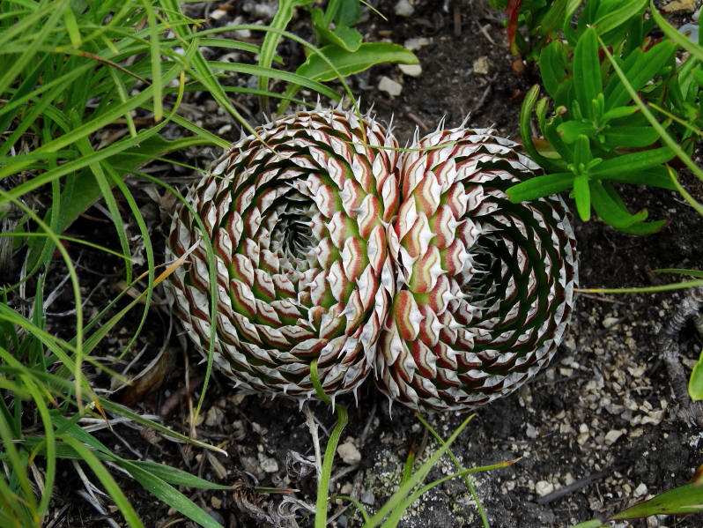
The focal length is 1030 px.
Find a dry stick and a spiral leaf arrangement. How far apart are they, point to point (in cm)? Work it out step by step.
Dry stick: at (314, 439), depth ≈ 31.7 cm
Spiral leaf arrangement: at (374, 264), depth ≈ 30.1 cm
Difference across the image ≈ 5.7 cm
Depth difference = 31.7 - 30.1 = 1.6 cm
Straight-line distance = √(difference across the image² + depth difference²) = √(5.7² + 1.6²) = 5.9 cm
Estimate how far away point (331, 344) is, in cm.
30.2
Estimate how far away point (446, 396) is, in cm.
31.8
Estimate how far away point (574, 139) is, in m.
0.300
